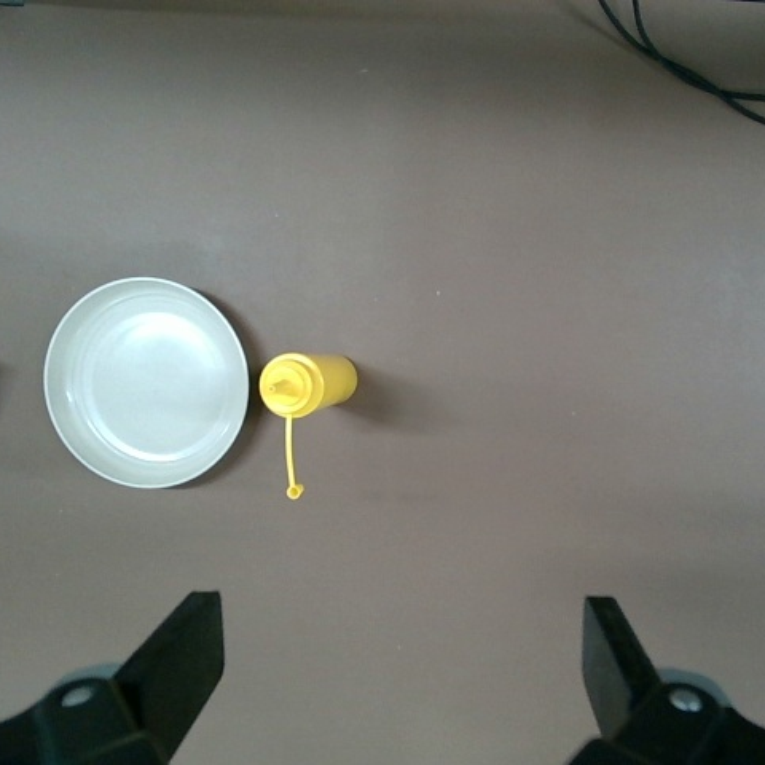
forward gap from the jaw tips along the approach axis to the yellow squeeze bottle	282 mm
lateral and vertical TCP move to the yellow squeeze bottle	left: 91 mm / up: 29 mm
